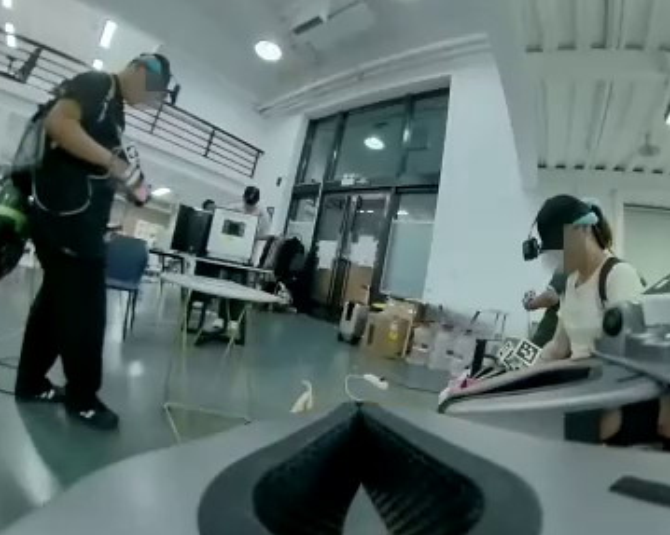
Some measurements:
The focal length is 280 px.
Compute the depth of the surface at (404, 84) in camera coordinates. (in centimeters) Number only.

430.5

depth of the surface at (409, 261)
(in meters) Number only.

4.211

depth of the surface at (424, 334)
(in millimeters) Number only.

3112

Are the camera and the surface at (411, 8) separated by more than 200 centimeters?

Yes.

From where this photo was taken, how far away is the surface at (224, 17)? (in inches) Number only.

165.2

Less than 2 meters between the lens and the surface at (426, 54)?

No.

